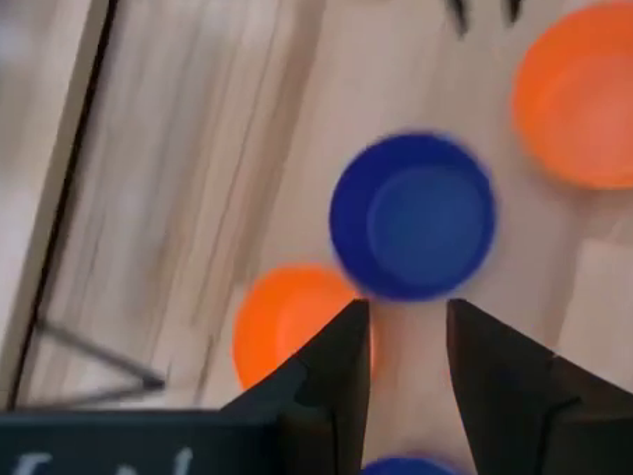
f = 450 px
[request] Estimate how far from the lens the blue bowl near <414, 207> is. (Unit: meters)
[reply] 0.35 m
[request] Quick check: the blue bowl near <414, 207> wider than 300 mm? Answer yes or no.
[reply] no
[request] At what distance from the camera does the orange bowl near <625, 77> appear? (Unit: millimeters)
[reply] 304 mm
